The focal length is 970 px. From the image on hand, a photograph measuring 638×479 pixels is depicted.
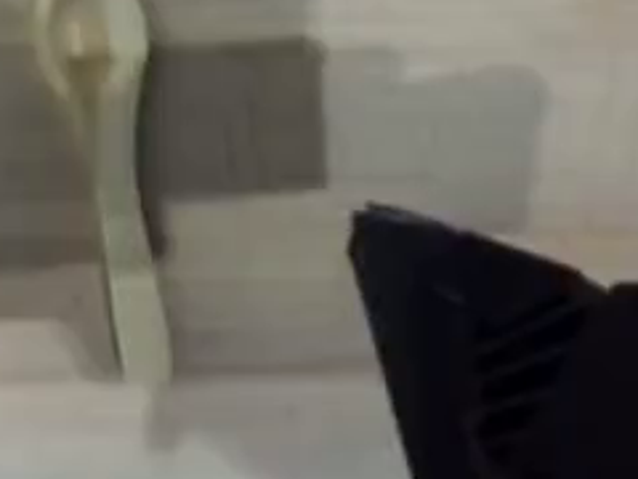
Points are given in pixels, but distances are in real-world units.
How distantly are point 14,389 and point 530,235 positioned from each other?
141 mm

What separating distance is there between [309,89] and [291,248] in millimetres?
43

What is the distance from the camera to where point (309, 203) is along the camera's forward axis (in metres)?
0.25

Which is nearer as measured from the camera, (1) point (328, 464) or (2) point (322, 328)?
(2) point (322, 328)

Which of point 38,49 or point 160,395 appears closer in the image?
point 38,49

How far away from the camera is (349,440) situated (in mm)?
286

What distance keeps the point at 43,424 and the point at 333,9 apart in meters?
0.13

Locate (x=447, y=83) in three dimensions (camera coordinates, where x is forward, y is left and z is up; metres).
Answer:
(0.242, -0.030, 0.038)

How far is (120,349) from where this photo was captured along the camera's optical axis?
0.25 m

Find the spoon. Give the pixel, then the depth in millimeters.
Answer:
[110,179], 227 millimeters

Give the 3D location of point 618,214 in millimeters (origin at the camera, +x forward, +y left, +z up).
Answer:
(272, -75, 7)

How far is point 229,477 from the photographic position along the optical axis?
28.3 centimetres

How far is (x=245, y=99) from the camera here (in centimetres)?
23.0

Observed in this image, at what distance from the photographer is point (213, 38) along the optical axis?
222 mm

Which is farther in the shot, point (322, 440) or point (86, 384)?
point (322, 440)

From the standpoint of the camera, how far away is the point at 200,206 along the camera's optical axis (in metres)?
0.24

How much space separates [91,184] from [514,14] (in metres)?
0.11

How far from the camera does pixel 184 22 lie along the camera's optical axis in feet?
0.71
